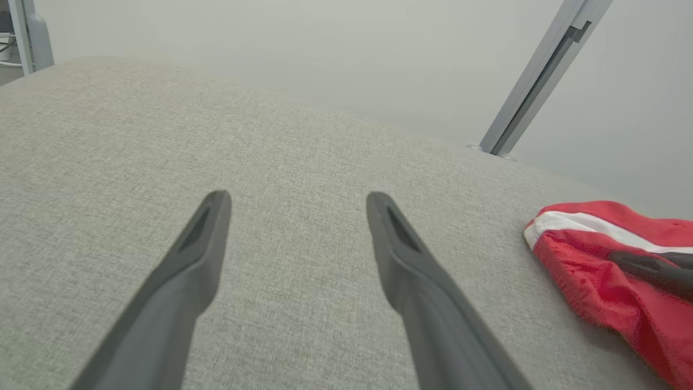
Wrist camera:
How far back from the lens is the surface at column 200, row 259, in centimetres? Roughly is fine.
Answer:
Maybe 8 cm.
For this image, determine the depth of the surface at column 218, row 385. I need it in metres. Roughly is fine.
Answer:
The camera is 0.16 m from the surface at column 218, row 385.
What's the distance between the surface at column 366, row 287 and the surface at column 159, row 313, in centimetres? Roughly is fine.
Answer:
My estimate is 17 cm.
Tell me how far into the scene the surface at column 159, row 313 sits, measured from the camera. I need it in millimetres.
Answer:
Looks like 66 mm.
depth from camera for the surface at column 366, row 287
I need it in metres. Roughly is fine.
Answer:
It's roughly 0.22 m from the lens.
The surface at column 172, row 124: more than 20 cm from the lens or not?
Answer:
yes
